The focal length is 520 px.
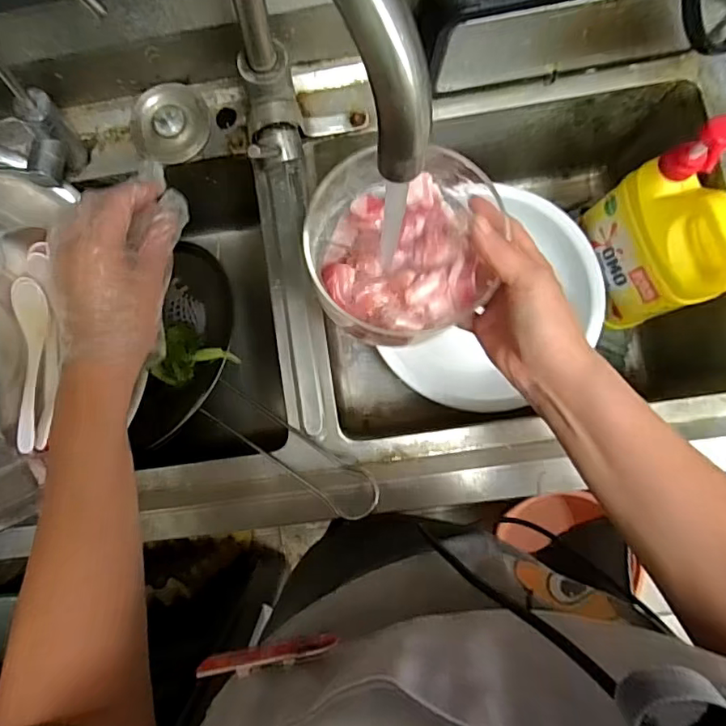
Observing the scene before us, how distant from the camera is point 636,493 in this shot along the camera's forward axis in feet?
1.088

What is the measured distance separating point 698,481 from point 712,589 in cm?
5.4

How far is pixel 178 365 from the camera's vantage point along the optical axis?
1.751 ft

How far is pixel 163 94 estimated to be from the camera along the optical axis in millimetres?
497

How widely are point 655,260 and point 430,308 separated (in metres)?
0.312

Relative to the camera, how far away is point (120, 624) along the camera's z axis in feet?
0.956

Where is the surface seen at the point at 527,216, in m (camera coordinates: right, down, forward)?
(0.187, -0.176, 0.635)

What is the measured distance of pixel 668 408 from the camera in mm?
531

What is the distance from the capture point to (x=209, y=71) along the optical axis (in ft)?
1.657

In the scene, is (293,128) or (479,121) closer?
(293,128)

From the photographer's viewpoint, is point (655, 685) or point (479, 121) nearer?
point (655, 685)

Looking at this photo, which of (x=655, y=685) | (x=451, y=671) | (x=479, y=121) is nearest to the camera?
(x=655, y=685)

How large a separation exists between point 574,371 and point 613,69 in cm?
38.7

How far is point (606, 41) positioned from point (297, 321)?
0.394 metres

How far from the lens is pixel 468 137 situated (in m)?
0.621

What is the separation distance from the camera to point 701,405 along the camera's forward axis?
0.533 meters

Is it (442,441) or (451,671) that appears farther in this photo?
(442,441)

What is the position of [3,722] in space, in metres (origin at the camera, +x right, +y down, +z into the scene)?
(-0.190, 0.188, 0.259)

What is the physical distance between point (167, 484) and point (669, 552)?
39.7 centimetres

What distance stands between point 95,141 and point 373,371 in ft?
1.445

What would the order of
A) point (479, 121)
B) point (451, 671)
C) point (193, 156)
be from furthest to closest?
point (479, 121), point (193, 156), point (451, 671)

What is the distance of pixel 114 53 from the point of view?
1.510ft

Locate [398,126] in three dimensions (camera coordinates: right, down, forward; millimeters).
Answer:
(13, -101, 219)
